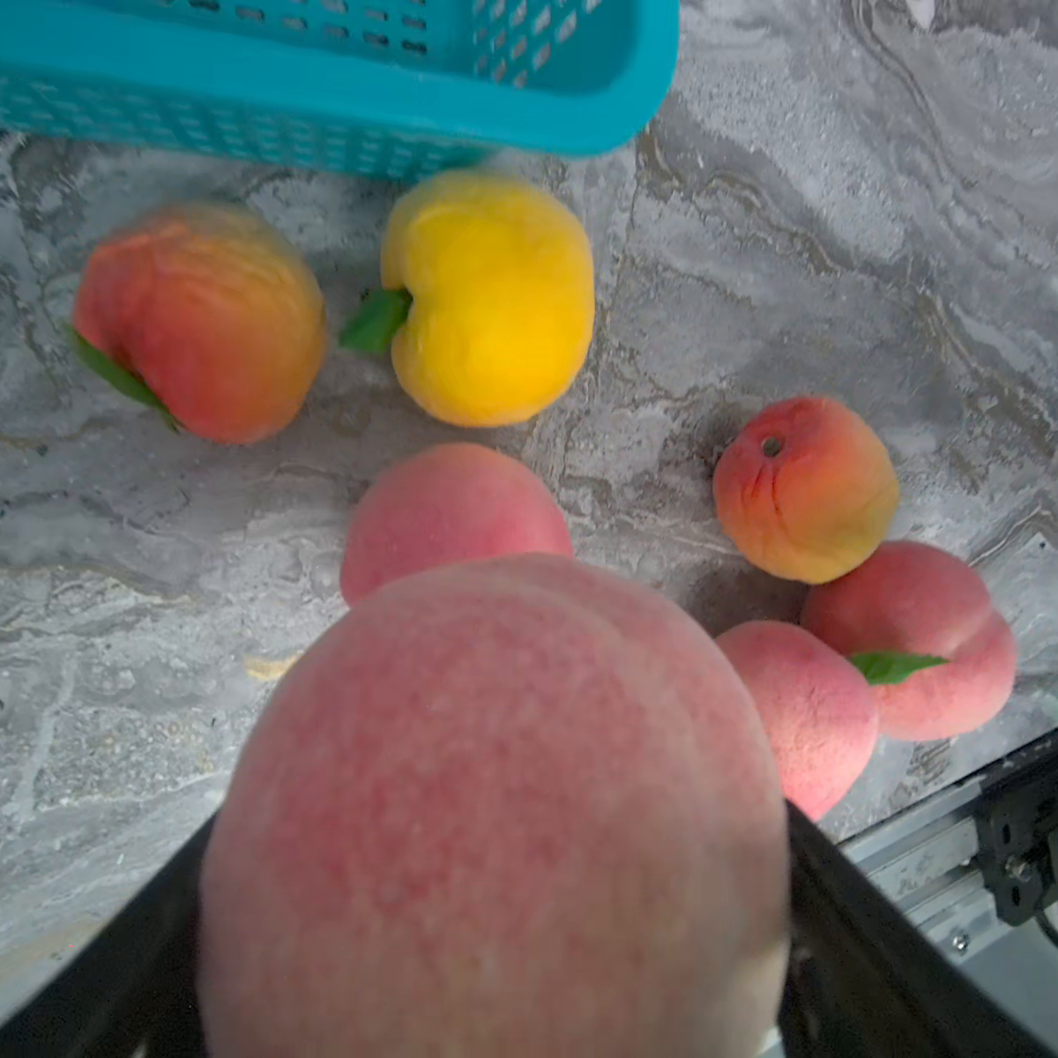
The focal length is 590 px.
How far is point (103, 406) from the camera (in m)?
0.207
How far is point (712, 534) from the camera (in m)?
0.284
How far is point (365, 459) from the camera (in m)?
0.234
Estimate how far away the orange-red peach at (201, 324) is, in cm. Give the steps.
Real size ≈ 5.5 cm
Edge pixels: (146, 386), (280, 238)
Size in pixels = √((280 − 146)² + (386 − 238)²) = 200 px
Depth = focal length × real size ÷ size in pixels = 590 × 5.5 ÷ 200 = 16.2 cm
